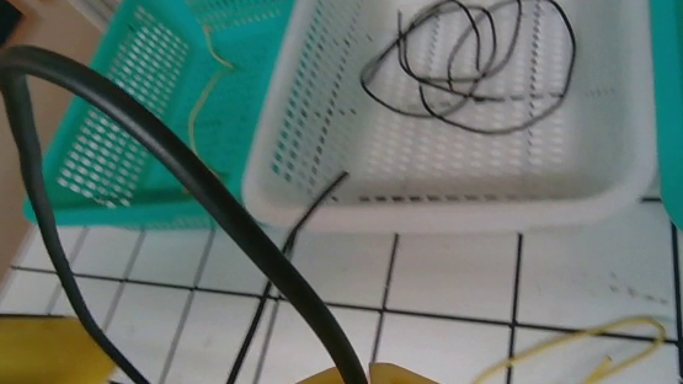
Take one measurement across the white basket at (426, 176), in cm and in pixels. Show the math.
Actual size ≈ 26.7 cm
Edges: (275, 73), (651, 73)
Size in pixels = 651 − 275 = 376 px
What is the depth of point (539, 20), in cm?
44.7
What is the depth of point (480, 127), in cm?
42.1
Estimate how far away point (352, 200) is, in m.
0.43
